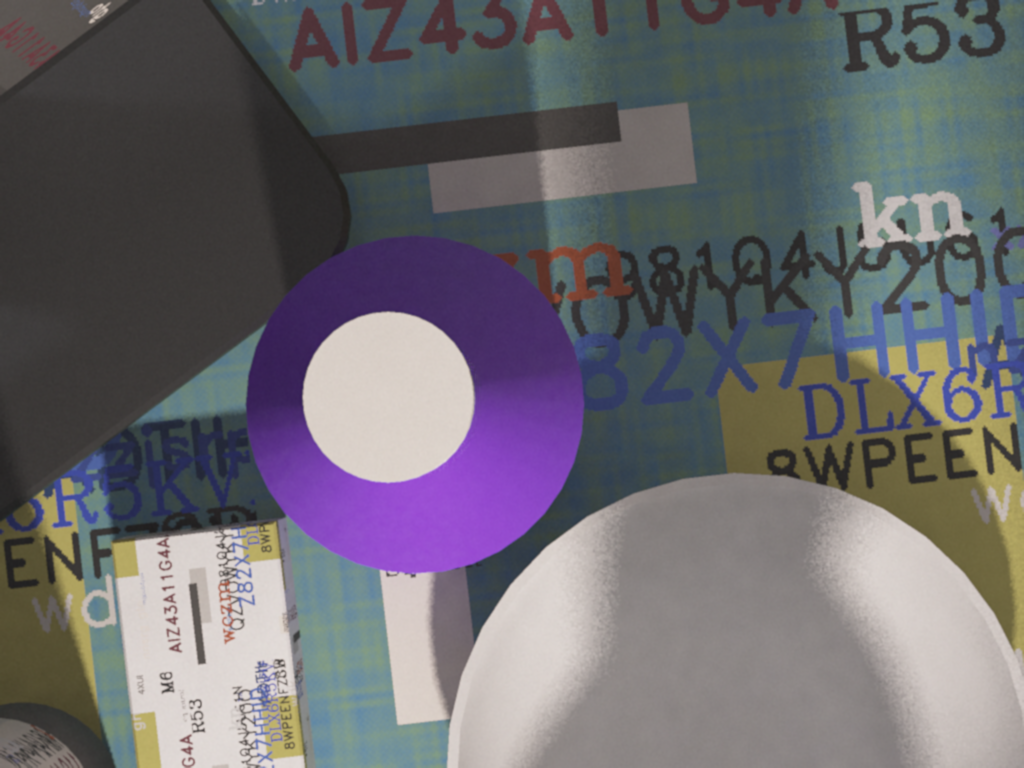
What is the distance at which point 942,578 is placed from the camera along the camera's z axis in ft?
2.239

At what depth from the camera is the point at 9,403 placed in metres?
0.710

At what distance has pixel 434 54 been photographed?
722 mm

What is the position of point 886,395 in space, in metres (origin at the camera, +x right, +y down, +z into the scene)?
(0.113, 0.003, 0.720)

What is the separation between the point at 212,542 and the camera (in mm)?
686

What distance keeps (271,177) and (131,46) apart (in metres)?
0.058

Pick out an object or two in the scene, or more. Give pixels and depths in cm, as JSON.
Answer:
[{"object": "bottle", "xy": [414, 404], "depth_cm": 41.9}]

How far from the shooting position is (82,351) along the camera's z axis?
71.1cm

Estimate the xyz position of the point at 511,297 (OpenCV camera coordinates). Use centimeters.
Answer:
(0.0, -1.9, 52.0)

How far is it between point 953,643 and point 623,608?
0.097 m

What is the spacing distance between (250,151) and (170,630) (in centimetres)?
14.4

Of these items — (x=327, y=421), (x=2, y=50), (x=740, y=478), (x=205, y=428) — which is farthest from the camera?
(x=205, y=428)

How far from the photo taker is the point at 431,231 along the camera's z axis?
721 millimetres

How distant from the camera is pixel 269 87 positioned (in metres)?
0.713

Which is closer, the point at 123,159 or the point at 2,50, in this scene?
the point at 2,50

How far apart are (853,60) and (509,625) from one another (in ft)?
0.659

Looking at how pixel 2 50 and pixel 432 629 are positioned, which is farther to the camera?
pixel 432 629

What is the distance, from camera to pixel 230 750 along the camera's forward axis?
684mm
